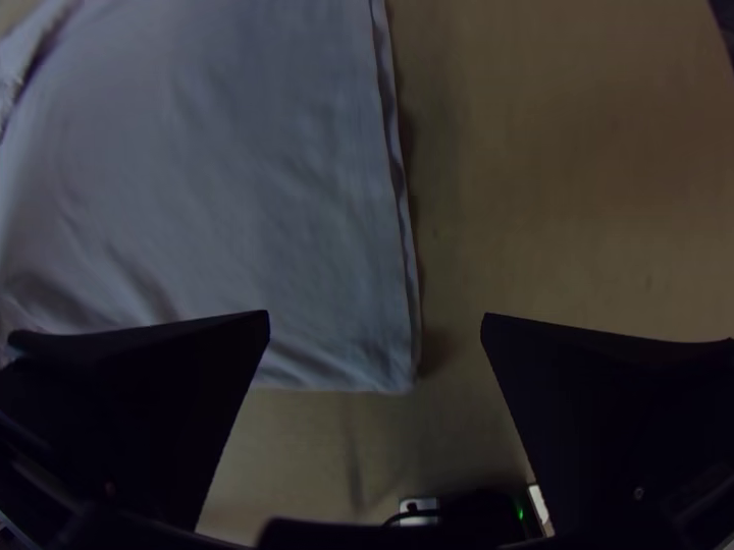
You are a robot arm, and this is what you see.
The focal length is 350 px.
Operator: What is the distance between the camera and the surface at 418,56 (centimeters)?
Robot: approx. 16.3 cm
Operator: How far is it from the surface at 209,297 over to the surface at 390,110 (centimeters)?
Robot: approx. 15.1 cm
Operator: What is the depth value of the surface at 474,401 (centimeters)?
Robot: approx. 19.4 cm
